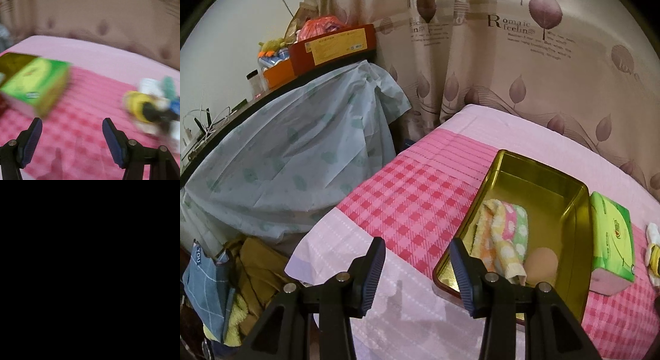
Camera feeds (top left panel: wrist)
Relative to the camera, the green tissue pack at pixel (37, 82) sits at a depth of 0.189 metres.
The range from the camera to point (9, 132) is 0.172 metres.
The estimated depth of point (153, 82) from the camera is 0.269 metres.
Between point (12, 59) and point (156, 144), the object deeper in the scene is point (12, 59).
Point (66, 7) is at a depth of 0.405 metres.
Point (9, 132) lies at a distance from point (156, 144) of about 0.288 metres.
